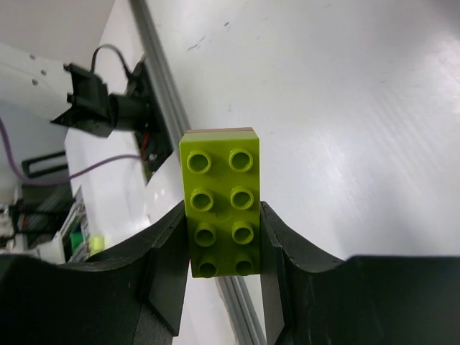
Would the long lime green lego go between two walls 0.06 metres apart? (Y/N)
Answer:
Y
Report the longest visible dimension of the long lime green lego.
Answer:
about 0.066 metres
What depth would a depth sensor at the camera report for the long lime green lego?
Answer:
about 0.118 metres
